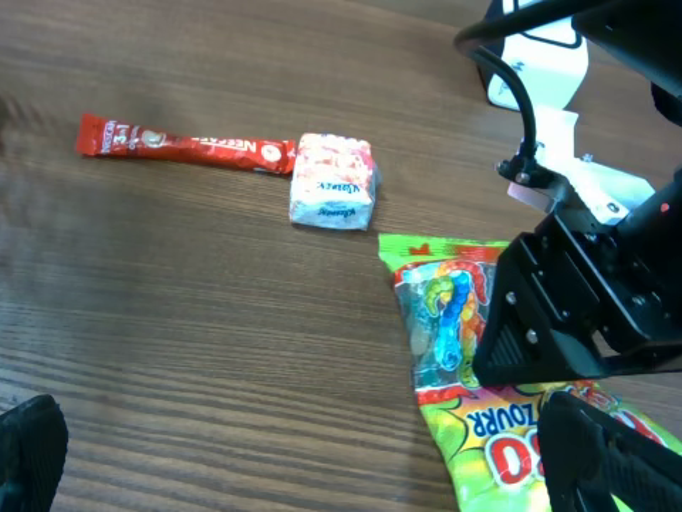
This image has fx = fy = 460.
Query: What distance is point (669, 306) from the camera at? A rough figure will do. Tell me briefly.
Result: Estimated at 18 centimeters.
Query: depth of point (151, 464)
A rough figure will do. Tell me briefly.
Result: Maybe 20 centimeters.
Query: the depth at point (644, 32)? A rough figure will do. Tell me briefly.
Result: Roughly 16 centimeters from the viewpoint.
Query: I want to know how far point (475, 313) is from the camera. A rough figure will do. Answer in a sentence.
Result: It's about 27 centimeters away.
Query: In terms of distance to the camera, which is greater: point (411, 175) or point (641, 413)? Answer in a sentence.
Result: I'd go with point (411, 175).
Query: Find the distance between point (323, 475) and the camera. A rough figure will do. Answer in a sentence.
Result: Its depth is about 22 centimeters.
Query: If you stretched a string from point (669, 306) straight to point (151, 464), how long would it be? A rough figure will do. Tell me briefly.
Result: About 22 centimeters, straight-line.
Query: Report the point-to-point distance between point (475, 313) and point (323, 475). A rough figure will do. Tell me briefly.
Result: Around 12 centimeters, point to point.
